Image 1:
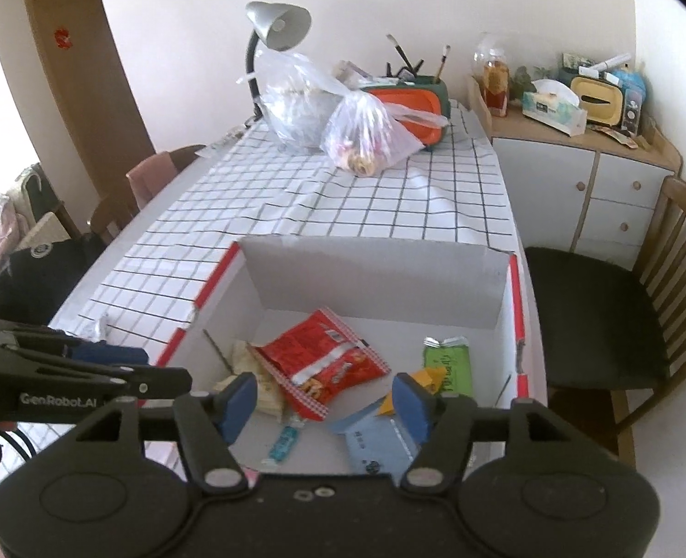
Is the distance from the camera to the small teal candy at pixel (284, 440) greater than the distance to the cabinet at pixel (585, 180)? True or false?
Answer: False
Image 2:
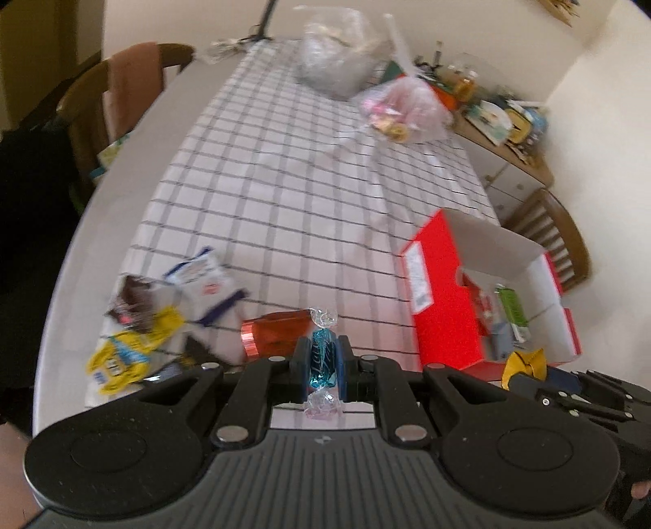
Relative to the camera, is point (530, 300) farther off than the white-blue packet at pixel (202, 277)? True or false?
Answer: True
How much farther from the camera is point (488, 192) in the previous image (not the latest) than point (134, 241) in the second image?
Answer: 22.7 cm
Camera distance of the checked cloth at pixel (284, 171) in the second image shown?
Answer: 46.5 cm
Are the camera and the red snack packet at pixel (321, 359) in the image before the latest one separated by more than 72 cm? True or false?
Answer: False
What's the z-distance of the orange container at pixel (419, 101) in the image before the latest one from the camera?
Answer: 59.1 cm
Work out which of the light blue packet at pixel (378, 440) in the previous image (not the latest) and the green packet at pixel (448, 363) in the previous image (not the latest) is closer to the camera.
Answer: The light blue packet
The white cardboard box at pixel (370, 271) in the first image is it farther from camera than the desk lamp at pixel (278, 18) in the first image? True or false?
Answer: False
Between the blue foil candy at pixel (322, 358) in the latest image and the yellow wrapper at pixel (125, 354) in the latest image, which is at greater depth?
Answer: The yellow wrapper
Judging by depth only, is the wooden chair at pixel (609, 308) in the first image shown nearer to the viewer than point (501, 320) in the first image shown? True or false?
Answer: False
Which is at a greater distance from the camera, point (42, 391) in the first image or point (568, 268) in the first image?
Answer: Point (568, 268) in the first image
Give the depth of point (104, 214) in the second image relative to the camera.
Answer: 31.8 cm
